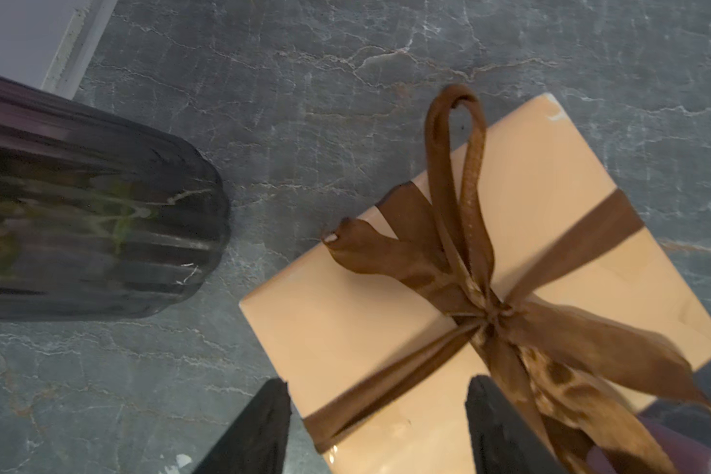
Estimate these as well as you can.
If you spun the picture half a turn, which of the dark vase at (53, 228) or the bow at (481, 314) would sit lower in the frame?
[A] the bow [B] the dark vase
B
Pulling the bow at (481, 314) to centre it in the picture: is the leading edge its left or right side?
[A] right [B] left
B
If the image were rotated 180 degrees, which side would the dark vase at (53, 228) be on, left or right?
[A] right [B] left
A
